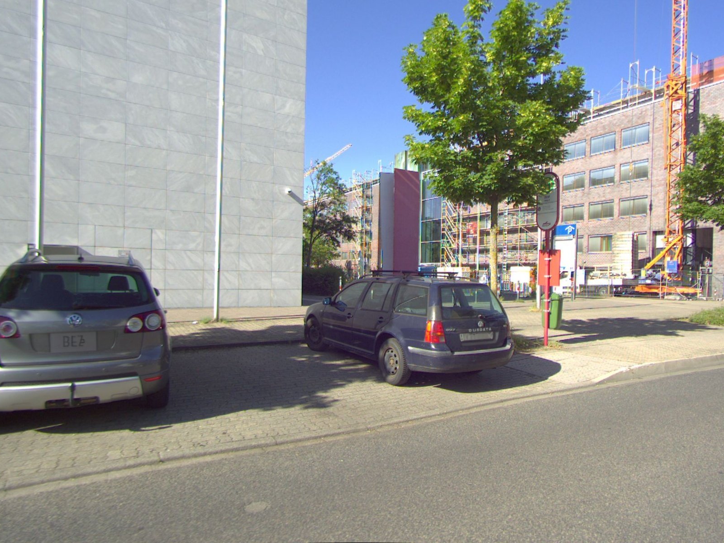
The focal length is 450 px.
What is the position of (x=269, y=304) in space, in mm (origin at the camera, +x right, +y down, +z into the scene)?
(-2960, 1011, 14162)

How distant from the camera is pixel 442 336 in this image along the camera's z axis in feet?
18.6

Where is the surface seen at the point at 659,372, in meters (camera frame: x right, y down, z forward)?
(4.82, 1.57, 7.21)

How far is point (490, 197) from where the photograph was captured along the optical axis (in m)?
9.01

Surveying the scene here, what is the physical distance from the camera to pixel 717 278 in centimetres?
3344

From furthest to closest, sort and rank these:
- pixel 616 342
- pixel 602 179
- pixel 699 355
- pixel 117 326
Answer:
pixel 602 179, pixel 616 342, pixel 699 355, pixel 117 326

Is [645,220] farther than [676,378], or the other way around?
[645,220]

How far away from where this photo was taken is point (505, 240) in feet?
171

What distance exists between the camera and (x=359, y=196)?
260 ft

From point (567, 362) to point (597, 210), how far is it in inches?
1659

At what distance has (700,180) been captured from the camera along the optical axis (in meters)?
15.5

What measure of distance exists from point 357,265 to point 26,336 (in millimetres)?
67674

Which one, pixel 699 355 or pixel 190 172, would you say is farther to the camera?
pixel 190 172

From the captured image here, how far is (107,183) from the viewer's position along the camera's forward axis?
1302cm

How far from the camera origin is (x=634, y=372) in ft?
23.4

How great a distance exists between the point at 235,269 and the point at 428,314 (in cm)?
1066

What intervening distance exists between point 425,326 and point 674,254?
41181mm

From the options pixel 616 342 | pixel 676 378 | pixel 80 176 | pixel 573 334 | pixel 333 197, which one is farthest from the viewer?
pixel 333 197

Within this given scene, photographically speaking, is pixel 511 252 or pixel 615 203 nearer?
pixel 615 203

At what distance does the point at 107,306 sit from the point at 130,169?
35.1 feet

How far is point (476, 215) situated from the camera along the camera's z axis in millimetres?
53922

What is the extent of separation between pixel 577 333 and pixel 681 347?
2084mm

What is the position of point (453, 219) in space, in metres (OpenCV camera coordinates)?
(12.50, -6.89, 61.34)
